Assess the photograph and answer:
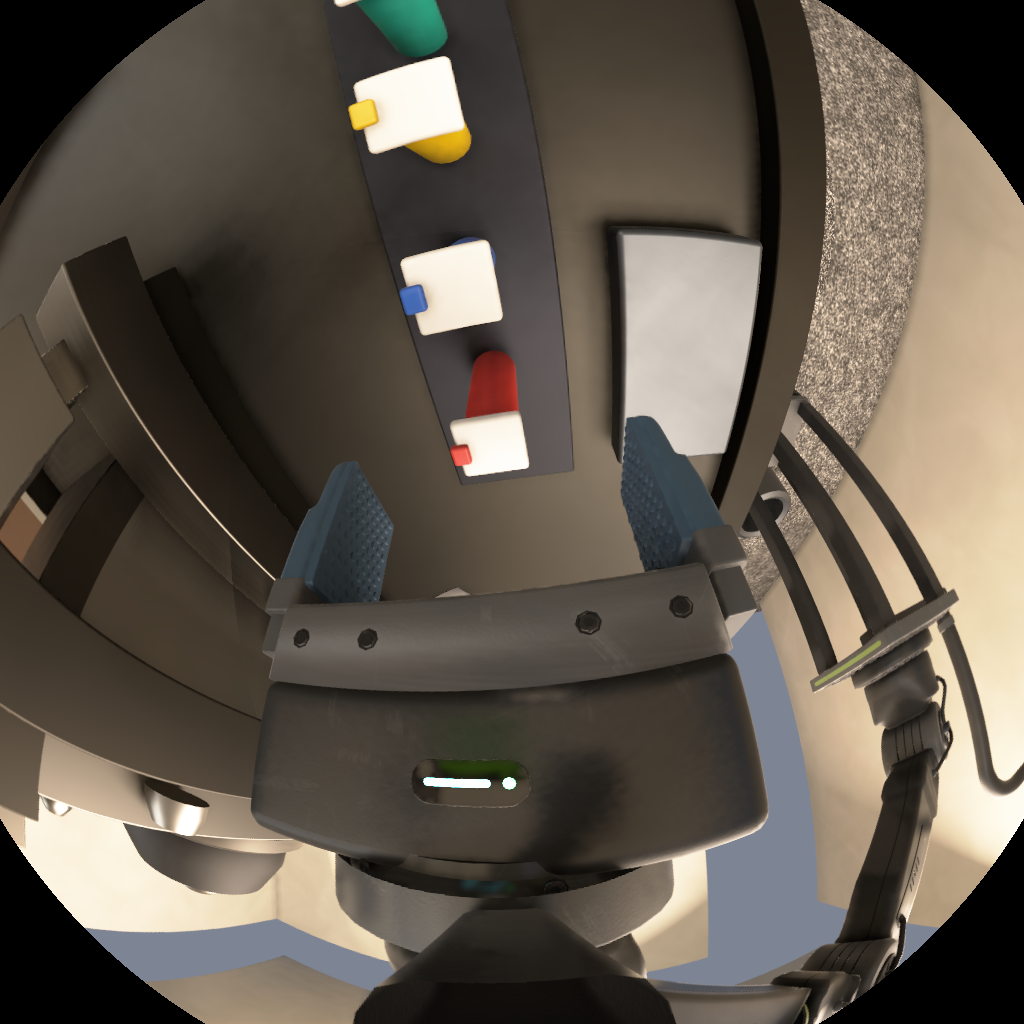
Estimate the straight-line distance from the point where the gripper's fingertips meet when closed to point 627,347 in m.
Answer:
0.120

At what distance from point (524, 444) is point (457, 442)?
0.029 meters

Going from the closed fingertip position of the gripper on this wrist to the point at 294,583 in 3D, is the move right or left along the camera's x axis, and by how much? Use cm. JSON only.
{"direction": "left", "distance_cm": 5.3}

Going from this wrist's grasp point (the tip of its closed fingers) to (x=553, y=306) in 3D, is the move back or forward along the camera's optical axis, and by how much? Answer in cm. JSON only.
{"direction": "forward", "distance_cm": 4.9}

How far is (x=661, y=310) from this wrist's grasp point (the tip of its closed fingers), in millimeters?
136

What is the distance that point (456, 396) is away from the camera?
22.3 cm

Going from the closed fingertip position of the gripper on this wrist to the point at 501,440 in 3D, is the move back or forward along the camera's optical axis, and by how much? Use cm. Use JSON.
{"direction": "forward", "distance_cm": 2.0}

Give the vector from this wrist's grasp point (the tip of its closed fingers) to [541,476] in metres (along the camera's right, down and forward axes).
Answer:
(0.030, -0.016, 0.160)

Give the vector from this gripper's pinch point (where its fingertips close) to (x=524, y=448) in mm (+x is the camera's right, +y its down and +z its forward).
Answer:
(12, -15, 25)

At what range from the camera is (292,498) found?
0.281 metres

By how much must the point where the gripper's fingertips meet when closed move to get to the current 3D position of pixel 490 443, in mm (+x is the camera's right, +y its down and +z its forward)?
(-3, -16, 21)

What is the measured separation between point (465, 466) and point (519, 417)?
0.115 ft

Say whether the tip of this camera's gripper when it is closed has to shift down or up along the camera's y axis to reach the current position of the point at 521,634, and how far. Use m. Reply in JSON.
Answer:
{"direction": "down", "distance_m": 0.035}

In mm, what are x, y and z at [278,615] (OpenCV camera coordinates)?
(-63, 28, 80)

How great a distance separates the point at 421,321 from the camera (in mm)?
111

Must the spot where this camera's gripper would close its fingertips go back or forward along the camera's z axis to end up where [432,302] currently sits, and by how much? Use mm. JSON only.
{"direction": "back", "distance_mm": 25}

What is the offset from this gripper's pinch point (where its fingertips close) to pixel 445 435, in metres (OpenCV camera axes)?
(-0.040, -0.041, 0.115)

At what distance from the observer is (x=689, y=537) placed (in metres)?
0.078

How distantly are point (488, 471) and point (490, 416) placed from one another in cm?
2.9

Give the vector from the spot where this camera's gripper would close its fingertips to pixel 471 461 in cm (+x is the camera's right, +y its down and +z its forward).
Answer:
(-1.1, -0.9, 2.5)
